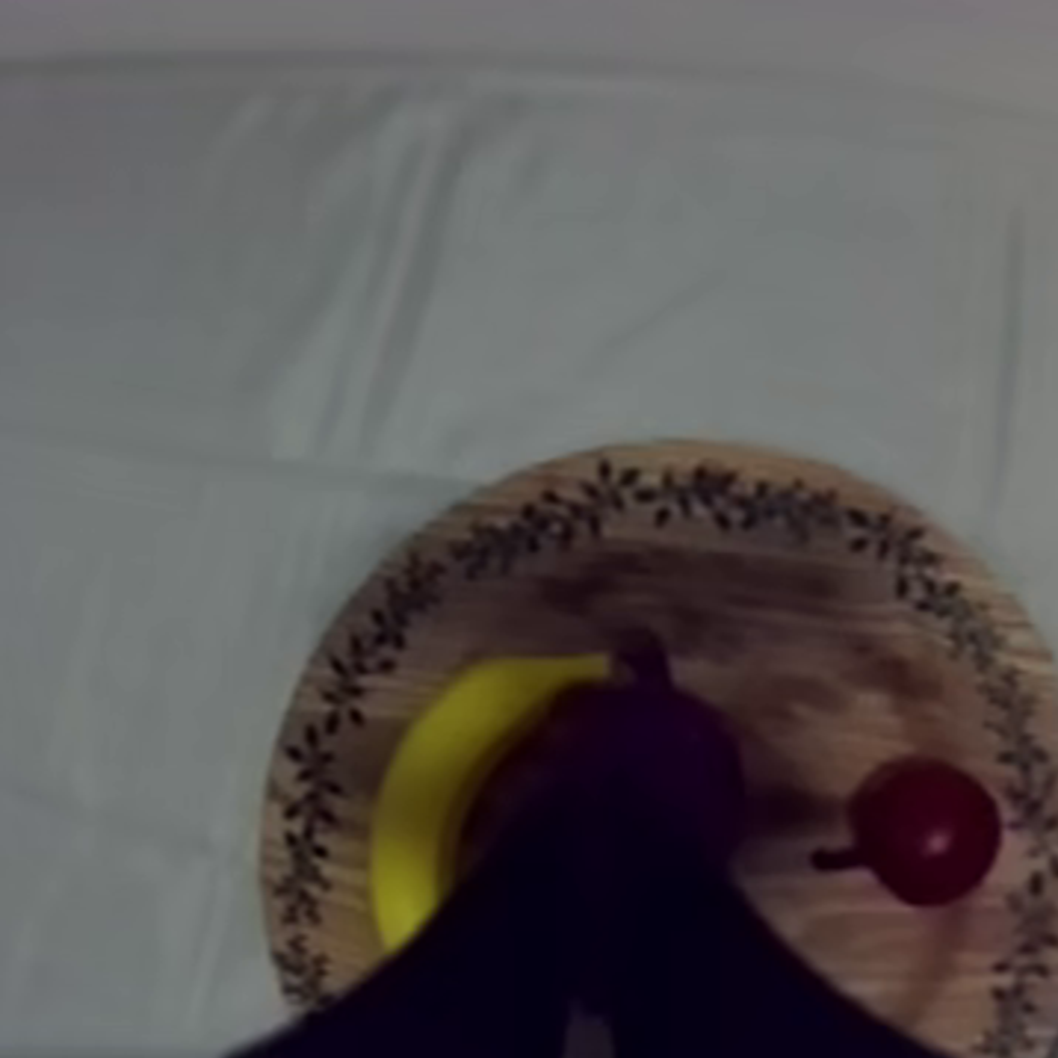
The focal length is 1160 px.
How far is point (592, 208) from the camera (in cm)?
46.5
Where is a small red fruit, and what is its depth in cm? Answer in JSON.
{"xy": [923, 805], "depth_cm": 35.3}
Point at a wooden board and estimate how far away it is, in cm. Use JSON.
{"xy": [840, 628], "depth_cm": 40.8}
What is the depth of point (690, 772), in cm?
35.6
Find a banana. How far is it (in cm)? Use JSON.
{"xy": [483, 713], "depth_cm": 39.3}
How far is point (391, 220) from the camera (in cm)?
47.6
